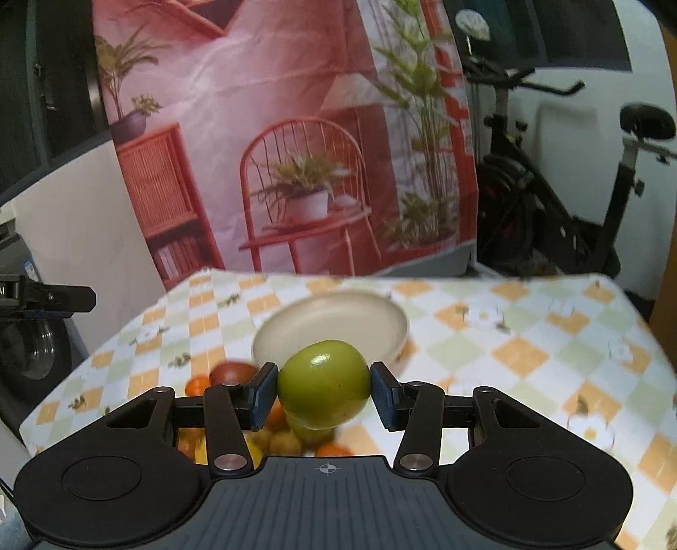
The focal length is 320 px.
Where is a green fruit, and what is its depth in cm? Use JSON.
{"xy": [323, 383], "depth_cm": 12.5}
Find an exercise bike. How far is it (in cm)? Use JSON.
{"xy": [523, 216], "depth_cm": 106.2}
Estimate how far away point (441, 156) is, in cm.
105.7
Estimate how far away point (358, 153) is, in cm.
96.7
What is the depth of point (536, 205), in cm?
101.2
